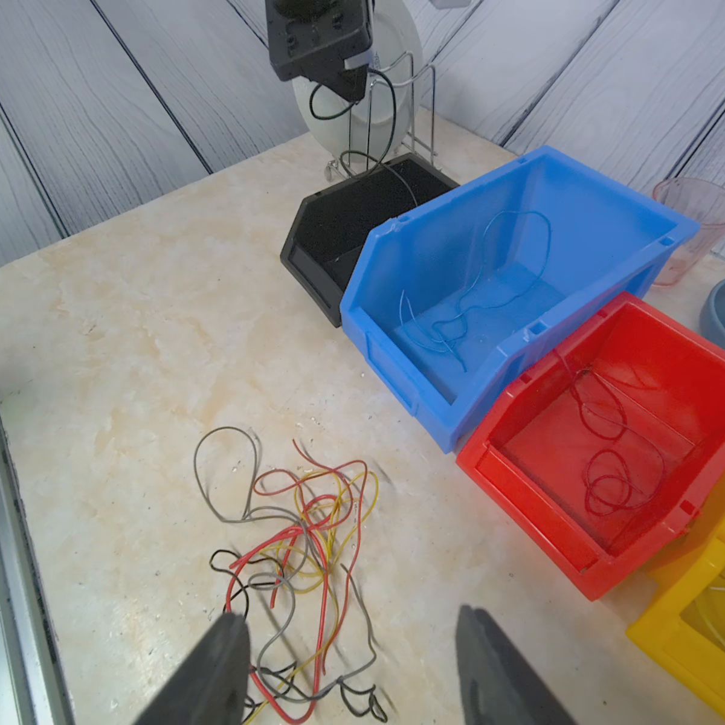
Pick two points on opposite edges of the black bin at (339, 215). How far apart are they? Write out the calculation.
Physical span: about 18.3 cm
Edges: (302, 286), (412, 154)
Span in the image = sqrt((412 - 302)^2 + (286 - 154)^2) = 172 px
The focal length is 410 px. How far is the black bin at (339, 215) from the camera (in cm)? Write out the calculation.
Depth = focal length * physical span / span in the image = 410 * 18.3 / 172 = 43.6 cm
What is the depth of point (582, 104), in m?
0.500
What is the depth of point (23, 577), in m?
0.309
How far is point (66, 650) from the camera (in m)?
0.283
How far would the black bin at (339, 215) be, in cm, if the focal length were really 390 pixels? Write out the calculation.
Depth = focal length * physical span / span in the image = 390 * 18.3 / 172 = 41.5 cm
